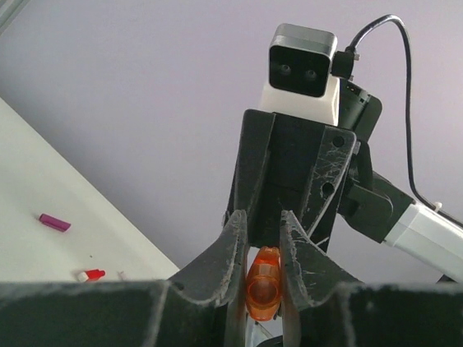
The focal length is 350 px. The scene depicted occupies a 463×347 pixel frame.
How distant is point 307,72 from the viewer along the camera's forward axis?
0.233m

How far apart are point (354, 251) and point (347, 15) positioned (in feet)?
1.555

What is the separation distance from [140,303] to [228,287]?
44mm

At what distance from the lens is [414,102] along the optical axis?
0.666 meters

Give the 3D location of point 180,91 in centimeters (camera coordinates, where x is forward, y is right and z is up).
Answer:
(72.1, -9.9, 16.5)

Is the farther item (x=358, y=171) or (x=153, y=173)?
(x=153, y=173)

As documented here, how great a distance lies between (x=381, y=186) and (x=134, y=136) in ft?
1.785

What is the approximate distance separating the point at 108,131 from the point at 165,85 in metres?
0.152

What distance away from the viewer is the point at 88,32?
726mm

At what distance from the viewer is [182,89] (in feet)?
2.363

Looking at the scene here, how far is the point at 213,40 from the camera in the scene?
0.702 m

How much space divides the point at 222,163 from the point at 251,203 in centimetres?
51.1

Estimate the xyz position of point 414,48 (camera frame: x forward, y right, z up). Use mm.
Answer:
(654, 356, 245)

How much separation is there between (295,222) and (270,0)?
656 millimetres

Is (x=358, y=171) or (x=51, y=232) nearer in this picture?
(x=358, y=171)

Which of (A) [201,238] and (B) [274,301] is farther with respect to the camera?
(A) [201,238]

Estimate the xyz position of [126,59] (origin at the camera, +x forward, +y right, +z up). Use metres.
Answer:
(0.725, -0.206, 0.225)

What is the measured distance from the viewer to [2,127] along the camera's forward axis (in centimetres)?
63.4

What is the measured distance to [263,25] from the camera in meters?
0.687

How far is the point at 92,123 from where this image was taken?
74.6cm

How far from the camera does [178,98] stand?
0.723 metres

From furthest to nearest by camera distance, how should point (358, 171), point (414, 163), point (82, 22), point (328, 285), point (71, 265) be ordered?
point (82, 22) > point (414, 163) > point (71, 265) > point (358, 171) > point (328, 285)

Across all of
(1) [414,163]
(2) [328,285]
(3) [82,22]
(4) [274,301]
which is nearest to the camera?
(2) [328,285]
